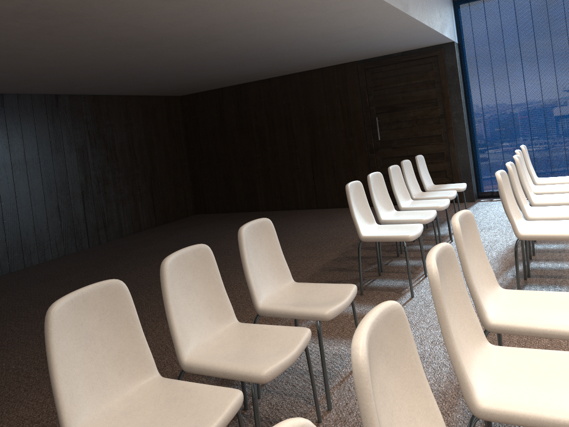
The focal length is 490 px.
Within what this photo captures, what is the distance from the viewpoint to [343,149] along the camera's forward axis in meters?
8.34

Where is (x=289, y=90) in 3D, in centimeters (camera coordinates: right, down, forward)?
(9, -220, 859)

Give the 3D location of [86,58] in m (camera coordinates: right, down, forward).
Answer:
(-2.13, -1.64, 5.05)

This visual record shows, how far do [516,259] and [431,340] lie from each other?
36.1 inches

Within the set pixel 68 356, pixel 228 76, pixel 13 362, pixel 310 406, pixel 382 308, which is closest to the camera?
pixel 382 308

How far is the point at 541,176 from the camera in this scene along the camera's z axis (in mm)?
7164

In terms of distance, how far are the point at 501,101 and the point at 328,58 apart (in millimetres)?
2673

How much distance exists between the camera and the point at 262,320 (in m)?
3.89

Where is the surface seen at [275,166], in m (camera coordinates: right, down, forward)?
(-0.16, -0.88, 9.04)

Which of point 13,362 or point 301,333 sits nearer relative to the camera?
point 301,333

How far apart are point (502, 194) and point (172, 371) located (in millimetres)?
2525

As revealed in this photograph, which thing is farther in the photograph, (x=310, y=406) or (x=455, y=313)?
(x=310, y=406)

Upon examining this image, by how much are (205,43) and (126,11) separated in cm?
155

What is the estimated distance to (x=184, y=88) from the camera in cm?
867

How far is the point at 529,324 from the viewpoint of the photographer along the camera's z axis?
210 cm

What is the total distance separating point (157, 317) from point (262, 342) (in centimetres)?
219

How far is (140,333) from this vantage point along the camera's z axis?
81.2 inches

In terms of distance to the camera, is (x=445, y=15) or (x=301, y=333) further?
(x=445, y=15)

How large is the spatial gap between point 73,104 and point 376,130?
16.1ft

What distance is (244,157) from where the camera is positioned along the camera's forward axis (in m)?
9.35

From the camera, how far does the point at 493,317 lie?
2196mm

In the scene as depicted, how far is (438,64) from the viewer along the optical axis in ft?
24.0

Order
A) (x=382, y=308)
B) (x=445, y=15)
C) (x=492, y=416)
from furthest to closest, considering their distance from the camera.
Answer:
(x=445, y=15) → (x=492, y=416) → (x=382, y=308)
